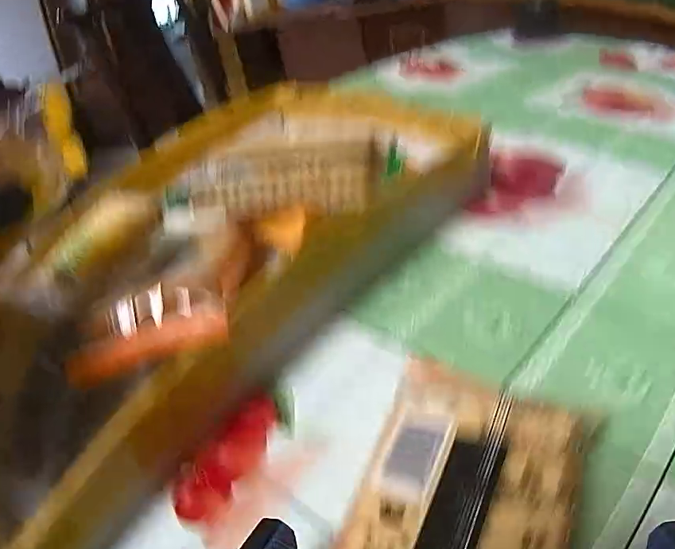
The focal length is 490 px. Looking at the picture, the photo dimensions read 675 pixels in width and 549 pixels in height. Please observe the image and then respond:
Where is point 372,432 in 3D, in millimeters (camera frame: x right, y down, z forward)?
(11, 50, 152)

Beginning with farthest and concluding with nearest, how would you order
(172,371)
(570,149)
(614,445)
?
(570,149) → (172,371) → (614,445)

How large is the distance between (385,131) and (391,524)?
24.0 cm

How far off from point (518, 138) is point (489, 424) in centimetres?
23.4

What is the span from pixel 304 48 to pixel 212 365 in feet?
5.425

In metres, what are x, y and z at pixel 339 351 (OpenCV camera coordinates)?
(0.001, 0.029, 0.184)

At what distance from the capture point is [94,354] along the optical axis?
0.534 feet

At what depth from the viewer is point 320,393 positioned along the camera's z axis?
0.561 feet

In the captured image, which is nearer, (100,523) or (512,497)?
(512,497)

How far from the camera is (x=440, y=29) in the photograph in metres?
1.365

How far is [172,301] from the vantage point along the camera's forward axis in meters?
0.163

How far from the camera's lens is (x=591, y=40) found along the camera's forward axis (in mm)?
526

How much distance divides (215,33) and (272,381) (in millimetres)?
2130

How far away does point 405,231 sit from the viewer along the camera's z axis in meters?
0.208

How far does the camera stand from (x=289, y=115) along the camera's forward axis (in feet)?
1.133

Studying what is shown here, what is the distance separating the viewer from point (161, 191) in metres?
0.313

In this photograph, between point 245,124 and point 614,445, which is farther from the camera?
point 245,124

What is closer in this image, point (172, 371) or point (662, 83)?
point (172, 371)

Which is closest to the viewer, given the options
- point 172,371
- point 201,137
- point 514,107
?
point 172,371

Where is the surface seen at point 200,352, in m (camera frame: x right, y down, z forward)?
(-0.045, 0.023, 0.153)

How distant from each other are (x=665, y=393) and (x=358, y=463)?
0.104 metres

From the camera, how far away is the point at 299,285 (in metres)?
0.175

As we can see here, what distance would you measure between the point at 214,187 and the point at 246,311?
9.0 centimetres
